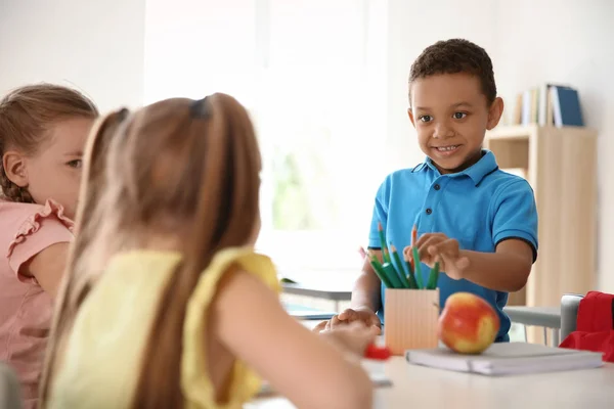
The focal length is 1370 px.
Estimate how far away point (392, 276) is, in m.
1.927
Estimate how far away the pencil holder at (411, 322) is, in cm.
192.9
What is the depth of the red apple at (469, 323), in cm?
184.8
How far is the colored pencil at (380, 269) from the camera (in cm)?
192.1
